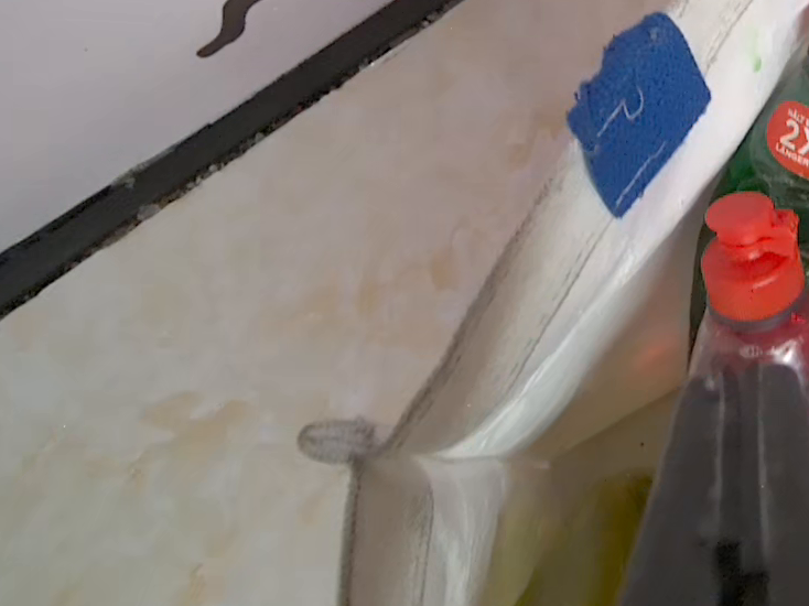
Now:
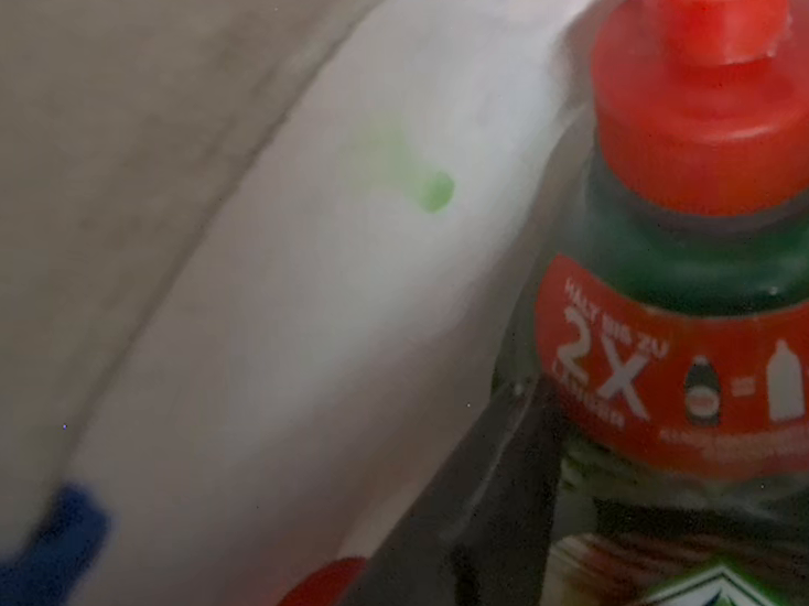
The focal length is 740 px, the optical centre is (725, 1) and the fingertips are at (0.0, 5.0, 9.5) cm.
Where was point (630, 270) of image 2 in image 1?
out of view
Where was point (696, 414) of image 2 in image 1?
out of view
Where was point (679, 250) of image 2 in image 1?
out of view
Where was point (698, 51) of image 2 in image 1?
out of view
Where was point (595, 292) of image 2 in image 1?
[804, 111]
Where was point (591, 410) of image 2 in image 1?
[794, 160]
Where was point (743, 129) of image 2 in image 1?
out of view
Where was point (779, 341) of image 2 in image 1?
out of view
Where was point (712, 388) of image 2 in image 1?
out of view
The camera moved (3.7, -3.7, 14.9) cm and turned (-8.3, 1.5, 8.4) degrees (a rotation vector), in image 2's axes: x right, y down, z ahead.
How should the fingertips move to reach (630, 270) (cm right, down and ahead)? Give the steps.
Match in image 1: out of view, so can't triangulate
Estimated depth ≈ 8.7 cm
Right of the camera ≈ -1.1 cm
Down from the camera ≈ 2.9 cm
Offset = (right, down, depth) − fingertips = (-1.1, 2.9, 8.7) − (0.0, 5.0, 9.5) = (-1.1, -2.1, -0.8) cm
Would closing now pinch that exact spot? no
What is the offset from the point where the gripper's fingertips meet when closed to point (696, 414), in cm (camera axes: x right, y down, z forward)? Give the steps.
Match in image 1: out of view, so can't triangulate
Estimated depth ≈ 8.4 cm
Right of the camera ≈ -0.3 cm
Down from the camera ≈ 4.4 cm
Offset = (right, down, depth) − fingertips = (-0.3, 4.4, 8.4) − (0.0, 5.0, 9.5) = (-0.3, -0.6, -1.1) cm
Would closing now pinch that exact spot? maybe
